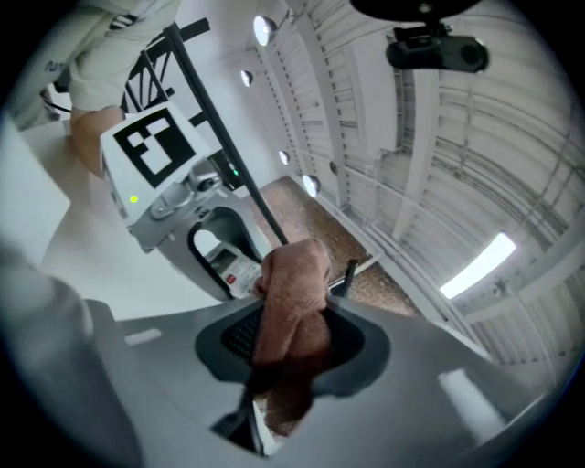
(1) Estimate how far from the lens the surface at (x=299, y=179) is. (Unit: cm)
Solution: About 561.5 cm.
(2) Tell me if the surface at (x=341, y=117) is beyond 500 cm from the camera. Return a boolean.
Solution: False
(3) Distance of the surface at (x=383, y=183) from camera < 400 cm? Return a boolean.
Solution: True
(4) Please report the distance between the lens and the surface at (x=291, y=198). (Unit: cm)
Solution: About 504.3 cm.
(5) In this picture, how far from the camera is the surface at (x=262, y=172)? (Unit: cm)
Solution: About 595.5 cm.
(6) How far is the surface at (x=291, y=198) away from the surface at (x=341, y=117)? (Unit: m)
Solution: About 3.199 m.
